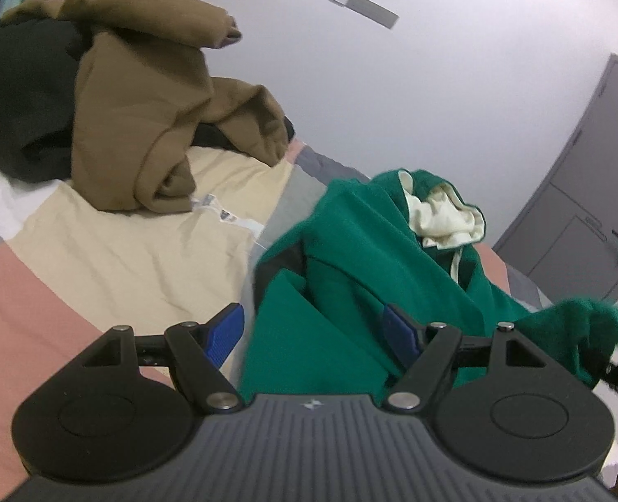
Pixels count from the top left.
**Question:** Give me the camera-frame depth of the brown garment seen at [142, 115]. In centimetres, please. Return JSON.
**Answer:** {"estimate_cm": 28.5}

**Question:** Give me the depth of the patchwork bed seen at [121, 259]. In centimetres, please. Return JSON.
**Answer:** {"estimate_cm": 25.2}

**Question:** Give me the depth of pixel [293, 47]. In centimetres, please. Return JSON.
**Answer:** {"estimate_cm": 125.4}

